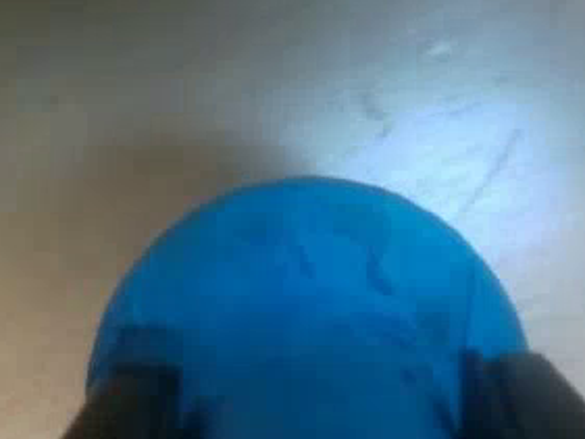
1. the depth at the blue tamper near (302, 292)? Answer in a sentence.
The camera is separated from the blue tamper near (302, 292) by 118 mm.
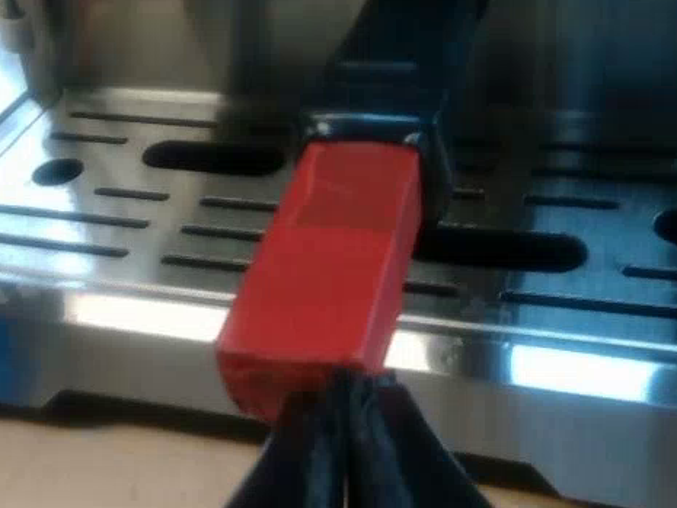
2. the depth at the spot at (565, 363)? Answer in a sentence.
The camera is separated from the spot at (565, 363) by 241 mm.
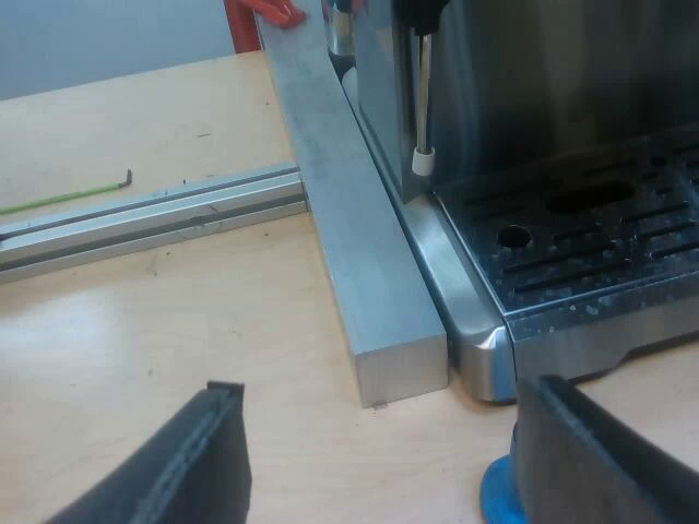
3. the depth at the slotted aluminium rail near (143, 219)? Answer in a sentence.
The camera is separated from the slotted aluminium rail near (143, 219) by 473 mm.
